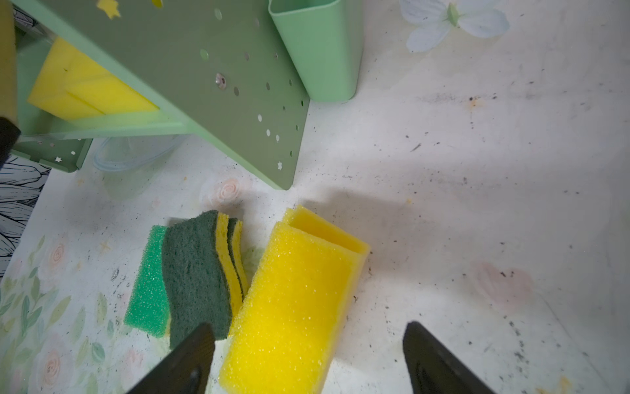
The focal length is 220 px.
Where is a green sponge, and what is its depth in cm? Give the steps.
Pixel: (202, 283)
Edges: (164, 282), (236, 274)
Size in the image = √((236 - 164)² + (282 - 274)²) = 72 px
Physical size ≈ 7.2 cm
Depth = focal length · physical size / size in the image = 220 · 7.2 / 72 = 22.0 cm
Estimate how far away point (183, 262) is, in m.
0.217
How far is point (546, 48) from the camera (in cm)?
19.4
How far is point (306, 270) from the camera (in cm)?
15.3
